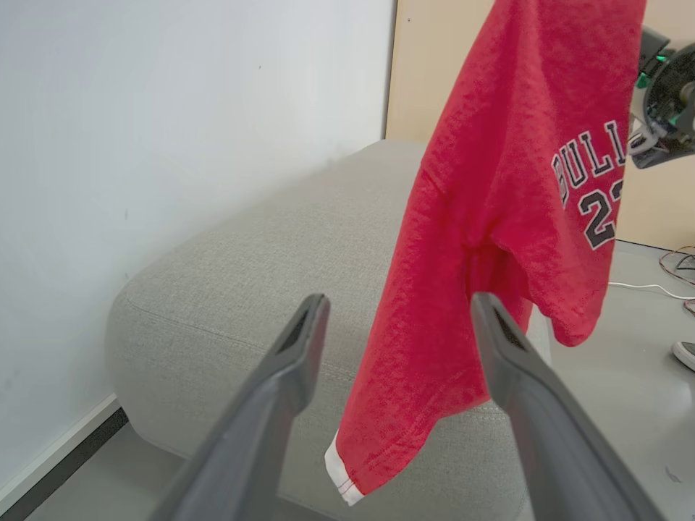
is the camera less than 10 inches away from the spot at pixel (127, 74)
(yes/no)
No
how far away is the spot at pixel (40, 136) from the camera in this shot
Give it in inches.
18.1 inches
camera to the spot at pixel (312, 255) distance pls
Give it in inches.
19.1 inches
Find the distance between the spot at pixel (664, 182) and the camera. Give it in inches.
47.6 inches
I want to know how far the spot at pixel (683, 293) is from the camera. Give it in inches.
41.2 inches
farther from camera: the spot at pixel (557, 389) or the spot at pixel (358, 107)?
The spot at pixel (358, 107)
